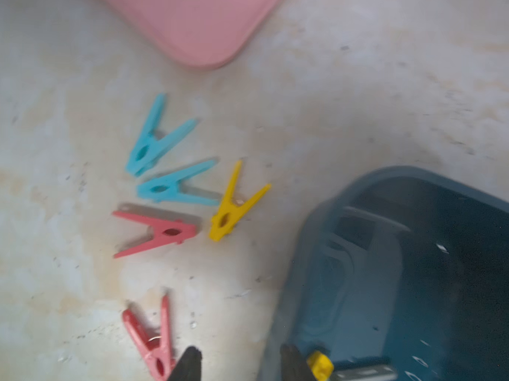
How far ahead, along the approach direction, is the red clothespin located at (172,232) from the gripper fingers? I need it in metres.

0.083 metres

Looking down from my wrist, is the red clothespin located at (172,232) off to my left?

yes

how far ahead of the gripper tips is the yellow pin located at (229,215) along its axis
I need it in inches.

3.5 inches

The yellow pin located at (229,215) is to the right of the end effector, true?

no

